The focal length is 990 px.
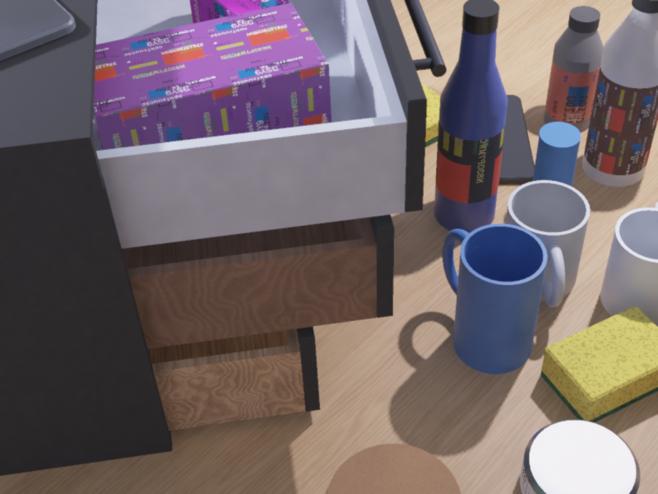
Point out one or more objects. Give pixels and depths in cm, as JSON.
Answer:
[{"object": "mug", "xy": [492, 305], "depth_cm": 77.9}, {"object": "bottle", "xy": [575, 70], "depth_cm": 100.3}, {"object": "box", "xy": [210, 80], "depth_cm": 66.6}]

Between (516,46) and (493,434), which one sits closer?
(493,434)

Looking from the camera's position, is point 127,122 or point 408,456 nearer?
point 127,122

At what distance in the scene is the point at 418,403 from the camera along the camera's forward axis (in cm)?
81.9

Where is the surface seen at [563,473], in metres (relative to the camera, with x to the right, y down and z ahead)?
(0.173, 0.166, 0.728)

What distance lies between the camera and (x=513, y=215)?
85.4cm

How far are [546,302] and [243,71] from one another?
356 mm

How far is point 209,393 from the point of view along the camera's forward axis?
774mm

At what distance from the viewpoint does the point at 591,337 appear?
0.815 m

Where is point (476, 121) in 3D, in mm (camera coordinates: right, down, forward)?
(129, -109, 863)

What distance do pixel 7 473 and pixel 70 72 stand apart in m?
0.345

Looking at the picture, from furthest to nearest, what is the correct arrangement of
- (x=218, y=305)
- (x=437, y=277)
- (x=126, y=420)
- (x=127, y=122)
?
(x=437, y=277)
(x=126, y=420)
(x=218, y=305)
(x=127, y=122)

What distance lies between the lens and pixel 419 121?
2.007ft

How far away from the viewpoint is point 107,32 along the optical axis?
832 millimetres

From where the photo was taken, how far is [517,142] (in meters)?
1.040

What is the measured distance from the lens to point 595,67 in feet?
3.297

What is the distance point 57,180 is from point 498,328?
1.242 ft

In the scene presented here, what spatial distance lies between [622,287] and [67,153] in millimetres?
495
